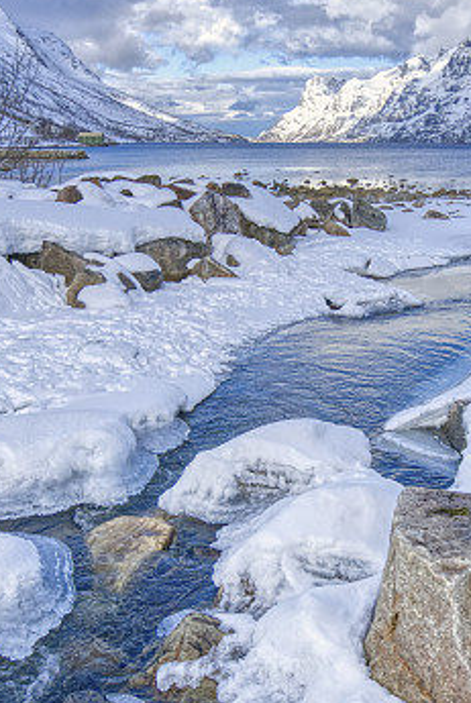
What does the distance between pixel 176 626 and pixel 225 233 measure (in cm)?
1869

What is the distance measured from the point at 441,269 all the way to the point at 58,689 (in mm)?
21446

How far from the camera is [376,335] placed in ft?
53.8

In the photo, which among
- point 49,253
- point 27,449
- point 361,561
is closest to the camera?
point 361,561

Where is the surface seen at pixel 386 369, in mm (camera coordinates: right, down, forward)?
(3169, 376, 13714)

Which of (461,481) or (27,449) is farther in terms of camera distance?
(27,449)

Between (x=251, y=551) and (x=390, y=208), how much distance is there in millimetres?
35327

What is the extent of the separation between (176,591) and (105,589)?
0.73 meters

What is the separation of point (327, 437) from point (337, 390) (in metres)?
3.44

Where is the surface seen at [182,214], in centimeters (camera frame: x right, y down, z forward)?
(-160, -446, 2258)

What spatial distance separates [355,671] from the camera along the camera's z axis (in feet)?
16.3

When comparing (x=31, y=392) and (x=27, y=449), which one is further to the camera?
(x=31, y=392)

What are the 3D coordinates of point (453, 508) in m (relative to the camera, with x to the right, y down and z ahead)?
(1.68, 1.20, 4.97)

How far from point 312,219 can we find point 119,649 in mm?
25605

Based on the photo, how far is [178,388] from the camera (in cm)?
1226

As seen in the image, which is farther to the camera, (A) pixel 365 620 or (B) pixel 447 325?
(B) pixel 447 325

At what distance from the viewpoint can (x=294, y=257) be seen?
24.3 metres

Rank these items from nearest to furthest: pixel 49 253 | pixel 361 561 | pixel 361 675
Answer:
1. pixel 361 675
2. pixel 361 561
3. pixel 49 253

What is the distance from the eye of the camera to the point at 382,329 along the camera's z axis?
55.7ft

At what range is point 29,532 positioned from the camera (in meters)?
8.22

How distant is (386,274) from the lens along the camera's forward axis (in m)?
23.0

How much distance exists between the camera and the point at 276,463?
8.90m

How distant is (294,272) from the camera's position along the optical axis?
22.4m
